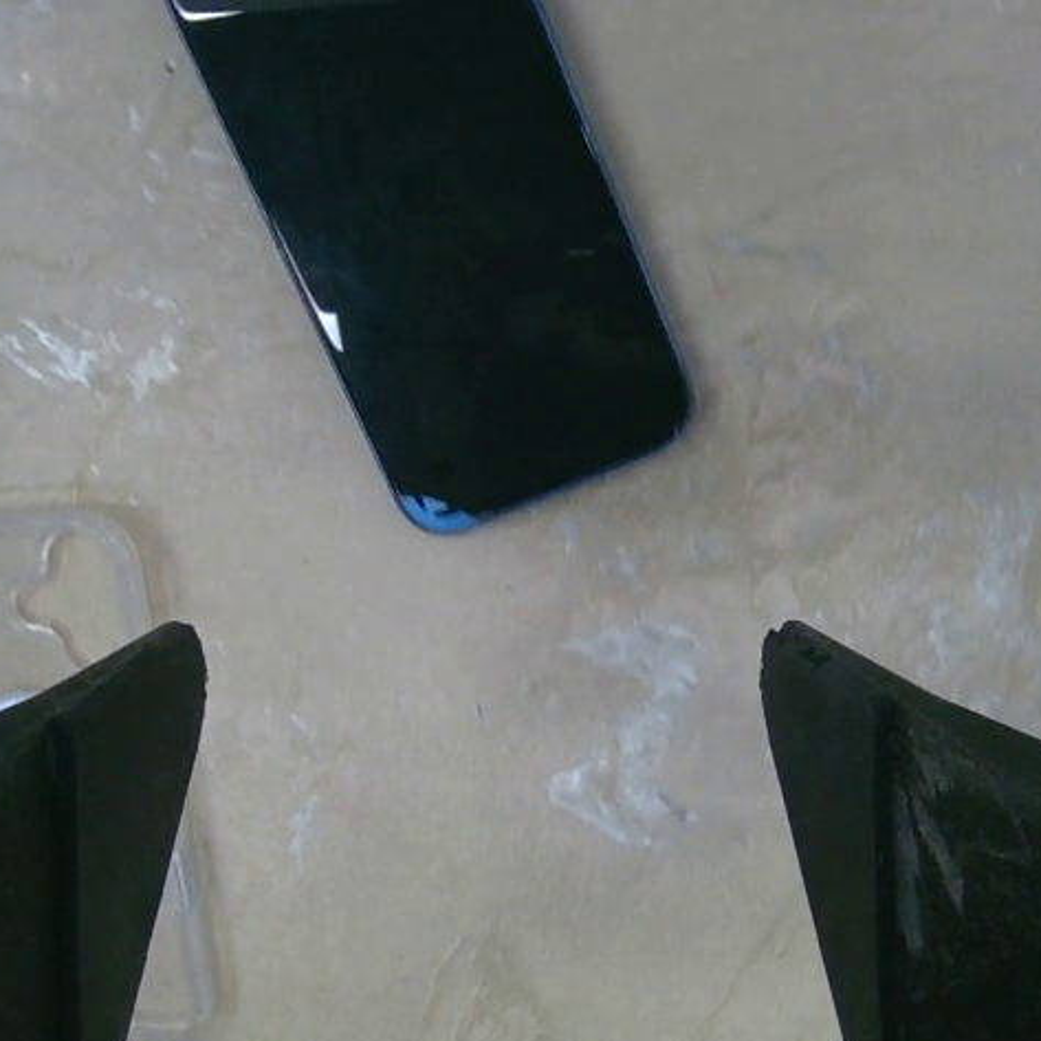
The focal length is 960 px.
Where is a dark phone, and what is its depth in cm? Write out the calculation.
Location: (401, 115)
Edges: (293, 277), (593, 146)
Size in the image = sqrt((593 - 293)^2 + (277 - 146)^2) = 327 px
True size: about 7.0 cm
Distance from the camera = focal length * true size / size in the image = 960 * 7.0 / 327 = 20.6 cm
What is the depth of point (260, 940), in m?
0.257
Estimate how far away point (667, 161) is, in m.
0.203
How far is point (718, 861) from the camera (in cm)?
23.7
